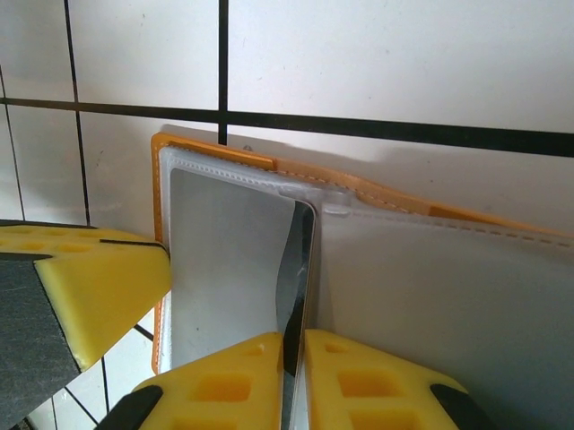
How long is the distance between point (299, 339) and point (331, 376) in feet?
0.089

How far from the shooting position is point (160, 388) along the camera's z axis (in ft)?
0.206

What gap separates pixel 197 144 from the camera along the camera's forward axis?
0.373ft

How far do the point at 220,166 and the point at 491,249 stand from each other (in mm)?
71

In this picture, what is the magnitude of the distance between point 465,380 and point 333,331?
0.099ft

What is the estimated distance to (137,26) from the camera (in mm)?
124

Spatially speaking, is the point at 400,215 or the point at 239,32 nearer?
the point at 400,215

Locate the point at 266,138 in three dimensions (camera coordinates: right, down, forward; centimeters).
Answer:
(-0.6, -2.2, 9.8)

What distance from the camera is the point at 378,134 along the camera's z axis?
7.8 centimetres

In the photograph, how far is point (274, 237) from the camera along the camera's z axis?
0.093 meters

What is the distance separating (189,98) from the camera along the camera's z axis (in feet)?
0.375

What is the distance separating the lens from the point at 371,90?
0.077 m

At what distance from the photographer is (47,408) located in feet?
0.981

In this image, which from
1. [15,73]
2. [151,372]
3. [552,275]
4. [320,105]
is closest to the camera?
[552,275]

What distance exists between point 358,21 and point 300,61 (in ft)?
0.054

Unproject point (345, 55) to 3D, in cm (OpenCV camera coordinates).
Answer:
(1.3, -3.7, 7.9)

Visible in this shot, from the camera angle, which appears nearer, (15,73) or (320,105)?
(320,105)

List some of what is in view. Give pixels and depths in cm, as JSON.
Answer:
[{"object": "card", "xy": [237, 270], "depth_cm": 10.4}]
